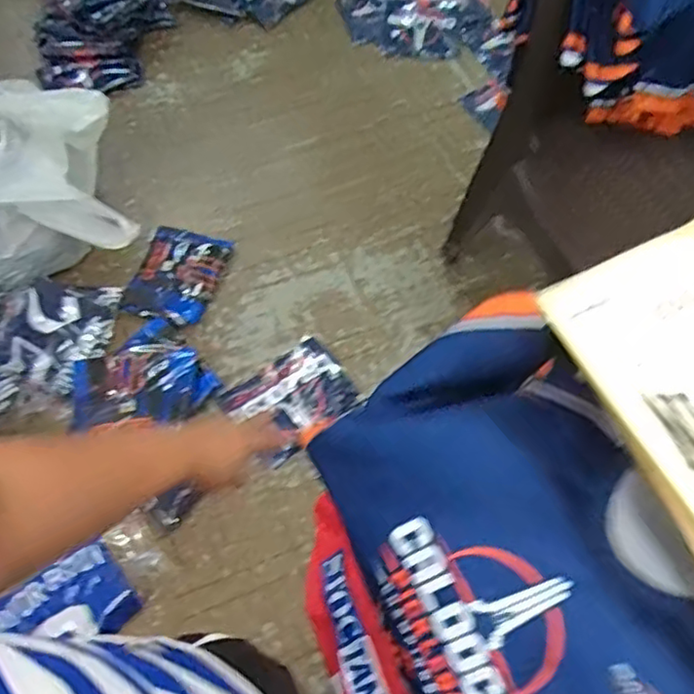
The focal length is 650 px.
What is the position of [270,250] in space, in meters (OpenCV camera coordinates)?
(-0.186, -0.236, 1.584)

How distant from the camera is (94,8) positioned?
180.8 centimetres

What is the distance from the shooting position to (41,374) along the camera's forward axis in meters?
1.40

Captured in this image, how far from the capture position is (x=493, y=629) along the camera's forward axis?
2.151 ft

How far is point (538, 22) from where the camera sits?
106.4 centimetres

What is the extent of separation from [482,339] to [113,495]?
0.48 m

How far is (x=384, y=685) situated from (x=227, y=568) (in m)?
0.58

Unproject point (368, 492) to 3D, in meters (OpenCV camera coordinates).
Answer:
(0.025, 0.164, 0.734)

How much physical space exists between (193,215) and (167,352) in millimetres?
421

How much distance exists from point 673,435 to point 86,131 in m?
1.47

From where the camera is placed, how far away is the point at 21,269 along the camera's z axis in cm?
148.9

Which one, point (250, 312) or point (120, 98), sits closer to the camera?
point (250, 312)

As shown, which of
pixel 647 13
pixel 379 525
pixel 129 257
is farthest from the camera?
pixel 129 257

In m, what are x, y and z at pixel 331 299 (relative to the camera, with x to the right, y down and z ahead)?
(-0.035, -0.110, 1.513)

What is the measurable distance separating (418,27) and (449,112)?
1.229ft

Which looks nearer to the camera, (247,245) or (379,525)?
(379,525)

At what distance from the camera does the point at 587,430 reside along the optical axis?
747mm

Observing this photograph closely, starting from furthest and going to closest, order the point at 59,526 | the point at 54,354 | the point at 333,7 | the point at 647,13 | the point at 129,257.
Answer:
the point at 333,7 → the point at 129,257 → the point at 54,354 → the point at 647,13 → the point at 59,526

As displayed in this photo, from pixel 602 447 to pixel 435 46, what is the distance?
157.4cm

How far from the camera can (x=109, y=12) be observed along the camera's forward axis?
1.83 m

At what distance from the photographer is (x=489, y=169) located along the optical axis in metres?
1.27

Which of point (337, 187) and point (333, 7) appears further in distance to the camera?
point (333, 7)

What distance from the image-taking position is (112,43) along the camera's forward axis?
1.84m
